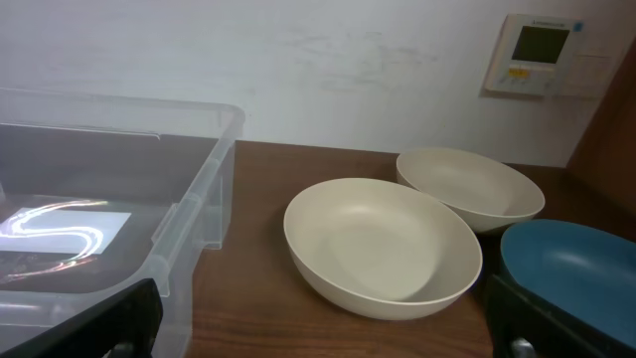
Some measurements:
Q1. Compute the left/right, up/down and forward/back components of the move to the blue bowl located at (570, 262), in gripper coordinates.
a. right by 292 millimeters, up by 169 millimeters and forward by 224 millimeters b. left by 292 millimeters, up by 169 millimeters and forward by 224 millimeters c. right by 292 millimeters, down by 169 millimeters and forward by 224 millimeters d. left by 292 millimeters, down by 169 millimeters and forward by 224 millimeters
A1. c

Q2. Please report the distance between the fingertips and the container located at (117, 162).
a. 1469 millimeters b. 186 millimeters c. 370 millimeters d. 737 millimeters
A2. c

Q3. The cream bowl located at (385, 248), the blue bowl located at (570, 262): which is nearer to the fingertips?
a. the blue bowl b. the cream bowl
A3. b

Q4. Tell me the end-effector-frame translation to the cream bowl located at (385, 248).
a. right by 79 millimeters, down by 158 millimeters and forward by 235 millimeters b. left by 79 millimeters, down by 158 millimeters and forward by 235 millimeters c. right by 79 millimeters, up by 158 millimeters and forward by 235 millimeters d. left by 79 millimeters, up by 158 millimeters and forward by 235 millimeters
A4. a

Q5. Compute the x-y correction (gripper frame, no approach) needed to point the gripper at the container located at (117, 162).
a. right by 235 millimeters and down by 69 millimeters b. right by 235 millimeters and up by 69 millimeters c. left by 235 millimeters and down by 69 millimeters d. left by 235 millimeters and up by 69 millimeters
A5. c

